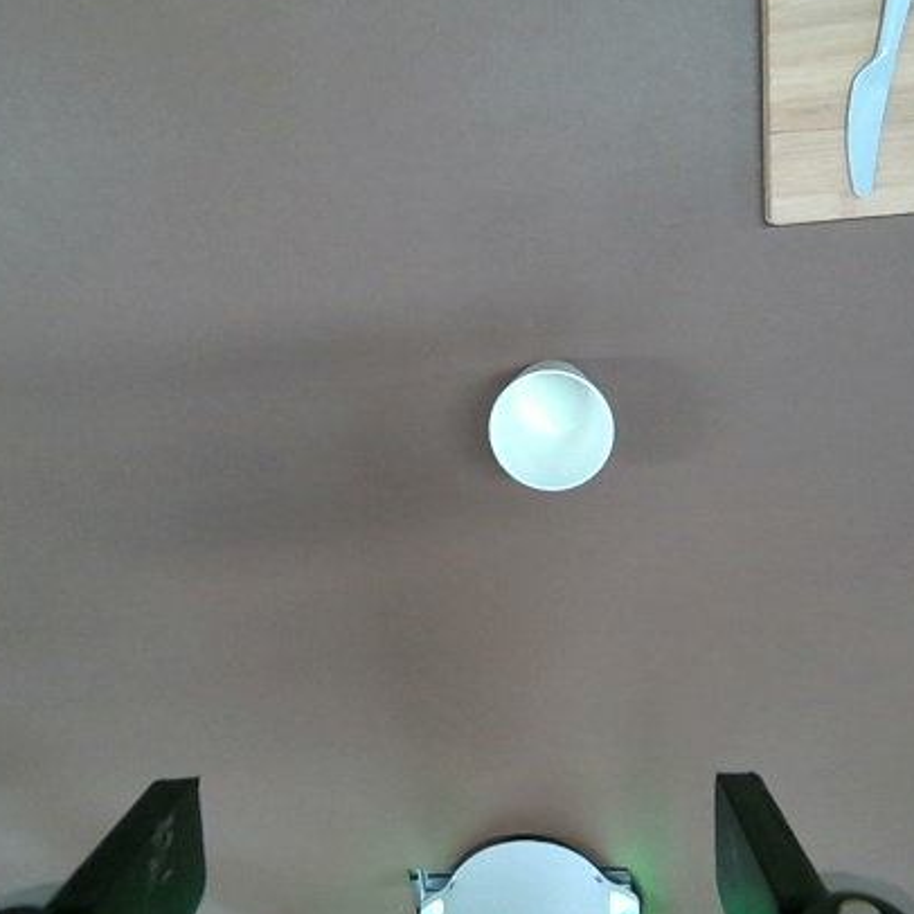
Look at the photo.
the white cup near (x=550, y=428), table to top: 7.3cm
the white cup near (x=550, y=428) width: 7.7cm
